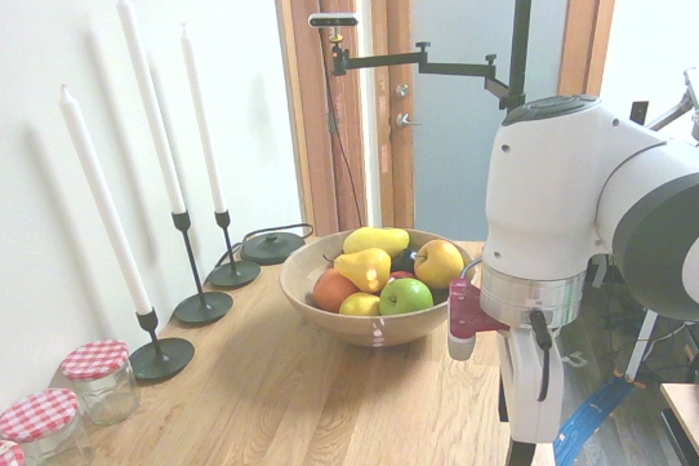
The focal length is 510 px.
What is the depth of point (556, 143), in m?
0.360
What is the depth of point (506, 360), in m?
0.465
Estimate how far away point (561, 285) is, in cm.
40.7
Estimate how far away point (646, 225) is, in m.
0.314
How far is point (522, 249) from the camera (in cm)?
40.2
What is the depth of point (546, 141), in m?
0.362
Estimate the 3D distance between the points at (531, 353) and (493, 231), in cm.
10.3
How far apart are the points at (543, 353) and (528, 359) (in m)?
0.019
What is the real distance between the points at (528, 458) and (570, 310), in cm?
15.1
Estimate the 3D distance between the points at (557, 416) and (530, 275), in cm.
11.1
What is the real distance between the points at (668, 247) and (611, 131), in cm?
11.1
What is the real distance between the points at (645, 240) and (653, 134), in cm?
11.2
